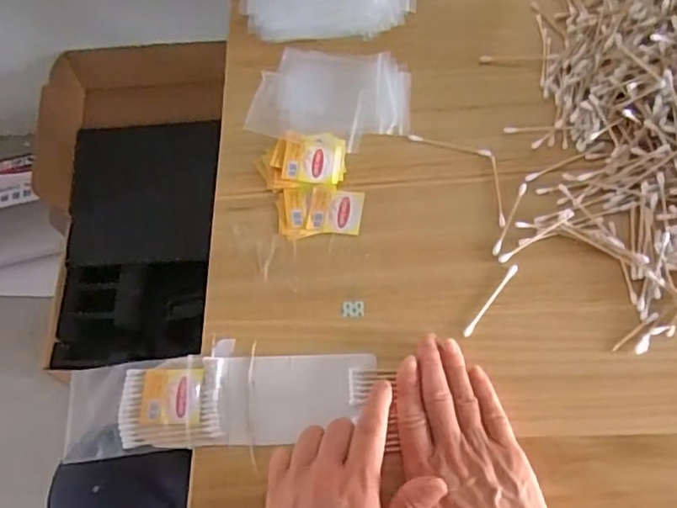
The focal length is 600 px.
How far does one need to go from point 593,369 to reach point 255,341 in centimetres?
25.7

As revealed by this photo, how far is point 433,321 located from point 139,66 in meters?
1.015

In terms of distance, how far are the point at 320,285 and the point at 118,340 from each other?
2.374 ft

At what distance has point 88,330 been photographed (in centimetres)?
108.3

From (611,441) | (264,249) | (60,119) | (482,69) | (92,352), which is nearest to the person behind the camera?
(611,441)

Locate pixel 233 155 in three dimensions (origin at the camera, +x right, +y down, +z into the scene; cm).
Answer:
(-9.6, -9.0, 55.2)

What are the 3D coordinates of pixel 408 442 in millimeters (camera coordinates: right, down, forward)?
(48, 130, 415)

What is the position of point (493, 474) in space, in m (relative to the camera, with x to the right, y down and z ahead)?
(0.101, 0.144, 0.393)

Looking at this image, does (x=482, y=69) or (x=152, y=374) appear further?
(x=482, y=69)

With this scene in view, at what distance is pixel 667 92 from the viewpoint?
507 millimetres

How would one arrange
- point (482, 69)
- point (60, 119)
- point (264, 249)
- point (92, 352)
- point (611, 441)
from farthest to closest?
point (60, 119) > point (92, 352) > point (482, 69) > point (264, 249) > point (611, 441)

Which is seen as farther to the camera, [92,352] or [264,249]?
[92,352]

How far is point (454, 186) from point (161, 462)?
338mm

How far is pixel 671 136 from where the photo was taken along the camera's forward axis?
50.8 centimetres

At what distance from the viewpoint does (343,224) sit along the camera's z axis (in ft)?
1.685

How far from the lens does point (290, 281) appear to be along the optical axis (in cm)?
49.7

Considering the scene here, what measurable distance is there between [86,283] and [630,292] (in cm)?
93.6

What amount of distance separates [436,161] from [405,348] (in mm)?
175

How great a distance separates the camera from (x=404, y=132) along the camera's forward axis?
1.804ft

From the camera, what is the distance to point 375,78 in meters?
0.564

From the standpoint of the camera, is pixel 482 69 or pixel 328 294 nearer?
pixel 328 294

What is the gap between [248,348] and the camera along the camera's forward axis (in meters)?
0.469

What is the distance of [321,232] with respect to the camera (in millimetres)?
513
